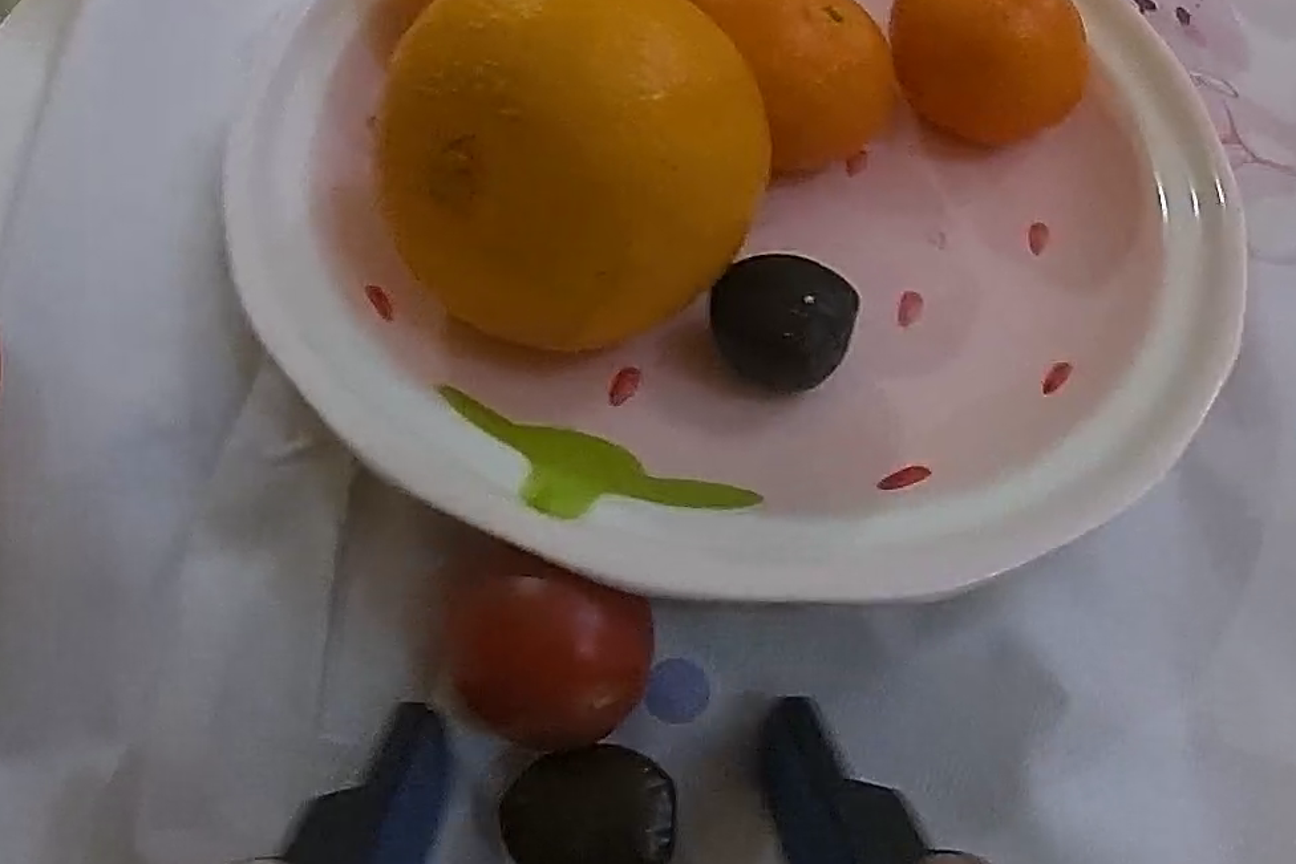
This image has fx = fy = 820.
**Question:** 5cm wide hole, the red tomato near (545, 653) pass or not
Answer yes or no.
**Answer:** Yes.

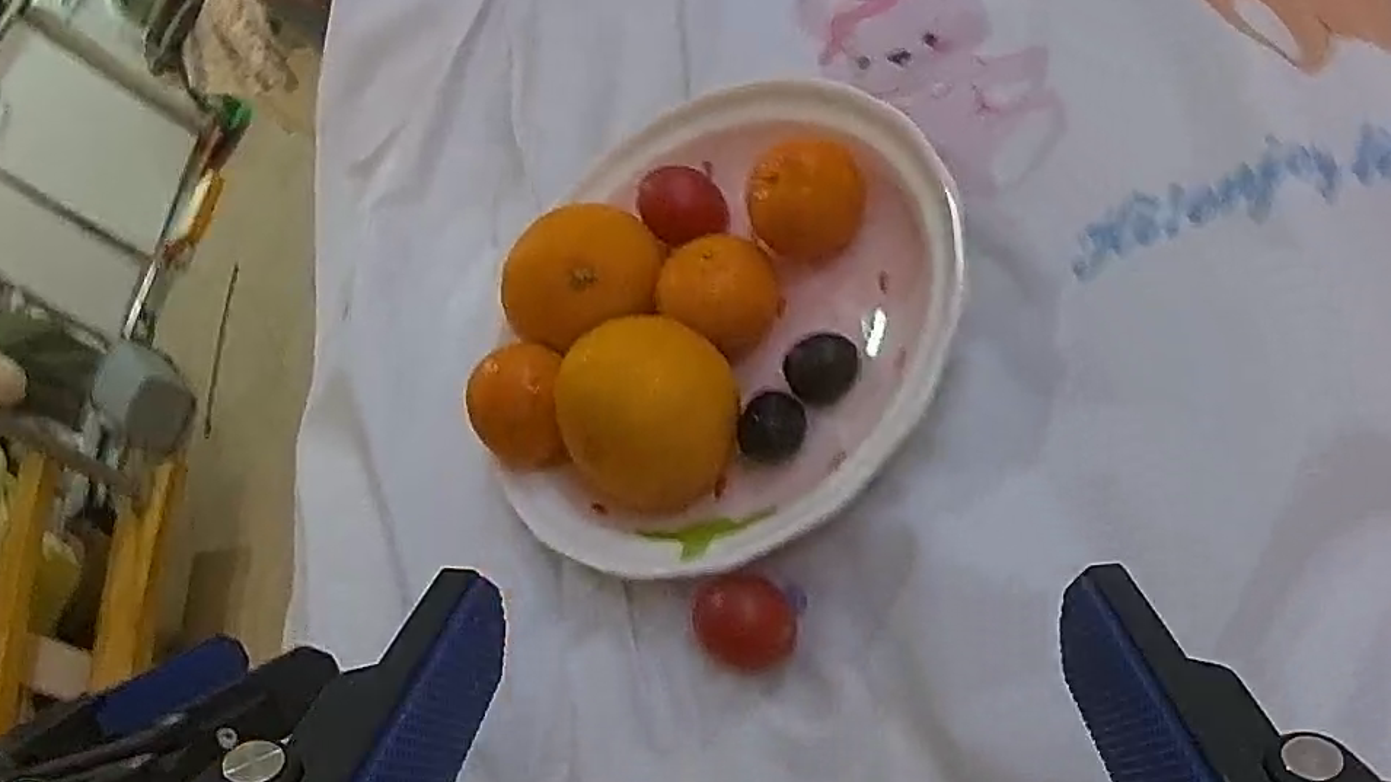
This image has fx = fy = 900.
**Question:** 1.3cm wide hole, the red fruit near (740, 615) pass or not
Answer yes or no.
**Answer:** No.

